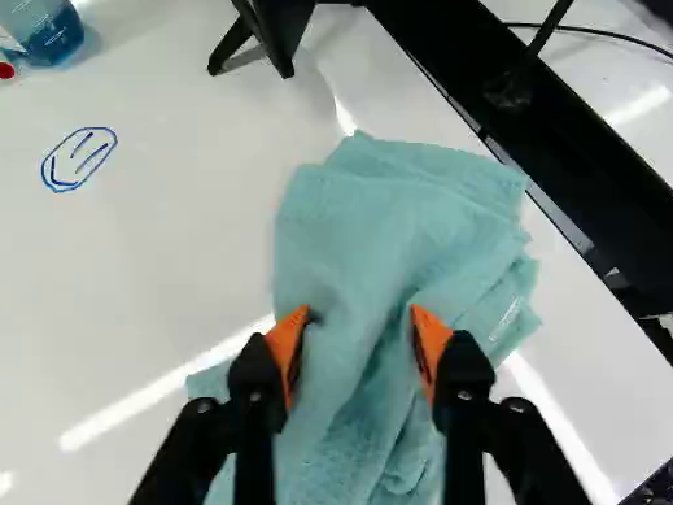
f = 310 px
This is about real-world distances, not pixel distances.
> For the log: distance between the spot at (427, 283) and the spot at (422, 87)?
around 179 millimeters
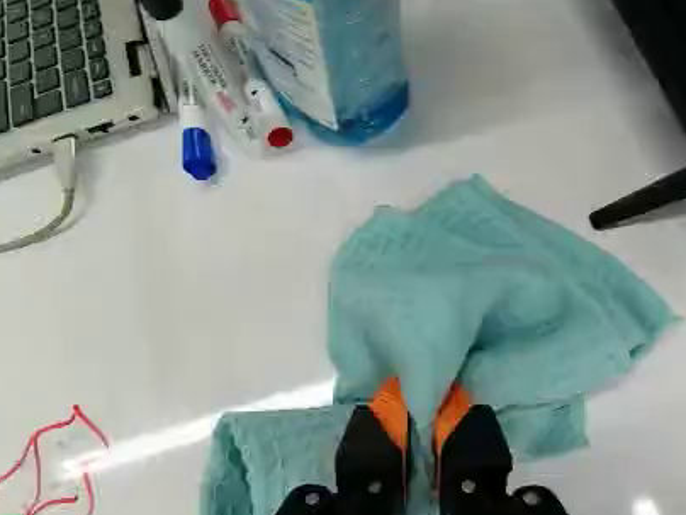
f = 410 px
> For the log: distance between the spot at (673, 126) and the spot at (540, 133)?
around 84 millimeters
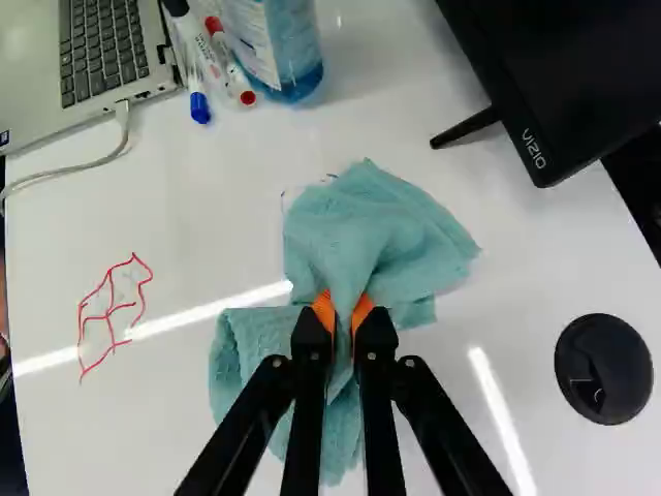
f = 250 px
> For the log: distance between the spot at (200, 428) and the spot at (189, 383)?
around 36 millimeters
